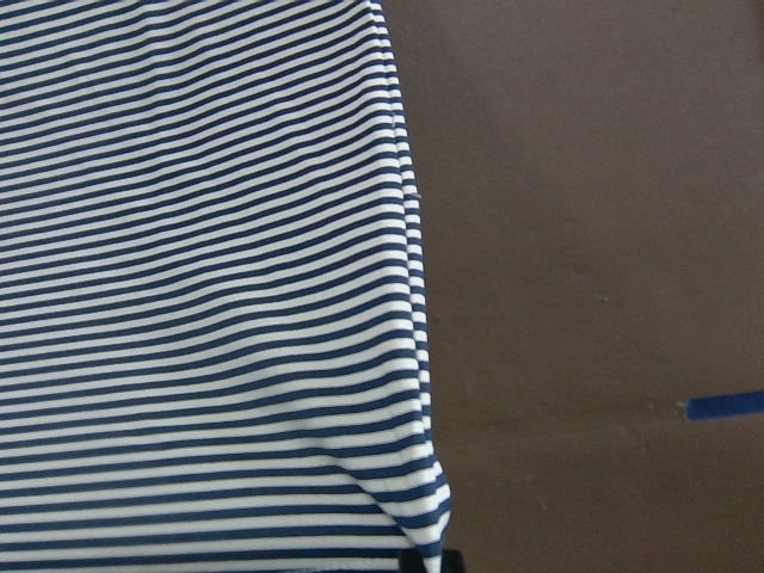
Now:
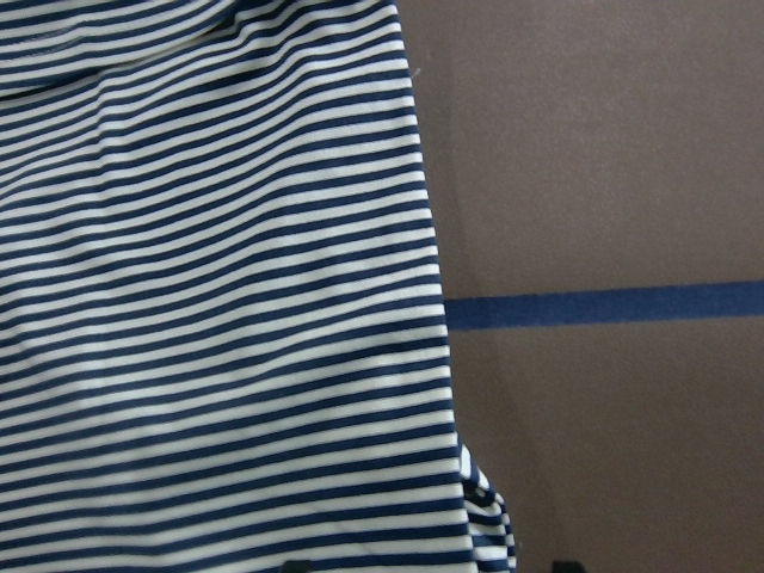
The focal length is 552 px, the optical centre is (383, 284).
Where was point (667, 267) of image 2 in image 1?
out of view
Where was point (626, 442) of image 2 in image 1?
out of view
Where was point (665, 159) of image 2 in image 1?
out of view
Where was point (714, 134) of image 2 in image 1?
out of view
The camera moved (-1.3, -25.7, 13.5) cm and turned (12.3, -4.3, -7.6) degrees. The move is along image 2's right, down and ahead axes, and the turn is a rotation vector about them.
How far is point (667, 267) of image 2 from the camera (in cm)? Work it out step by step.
Same point in image 1: out of view, so can't triangulate
Depth by eye ≈ 16.6 cm
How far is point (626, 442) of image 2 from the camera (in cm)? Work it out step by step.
Same point in image 1: out of view, so can't triangulate
Depth by eye ≈ 15.9 cm
